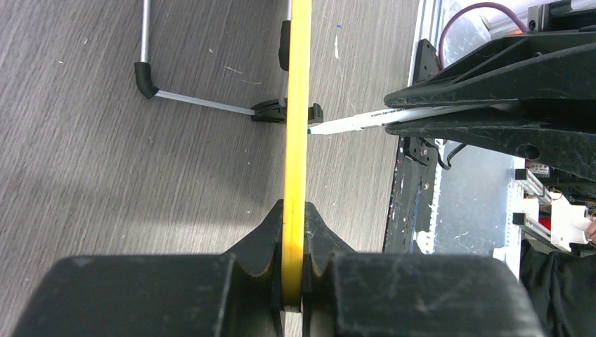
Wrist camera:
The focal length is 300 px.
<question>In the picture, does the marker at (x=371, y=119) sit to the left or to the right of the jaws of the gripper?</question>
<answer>Right</answer>
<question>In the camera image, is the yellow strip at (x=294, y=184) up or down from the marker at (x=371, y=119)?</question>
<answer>Down</answer>
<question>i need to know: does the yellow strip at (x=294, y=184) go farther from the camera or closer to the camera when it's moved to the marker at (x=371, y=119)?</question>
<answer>Farther</answer>
